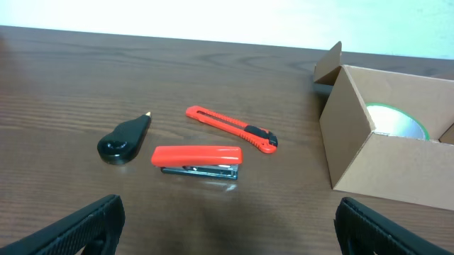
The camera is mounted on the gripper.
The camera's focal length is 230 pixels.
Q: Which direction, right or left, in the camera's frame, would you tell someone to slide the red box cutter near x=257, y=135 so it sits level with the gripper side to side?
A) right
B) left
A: B) left
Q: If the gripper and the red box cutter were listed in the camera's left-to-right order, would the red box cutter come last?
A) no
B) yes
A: B) yes
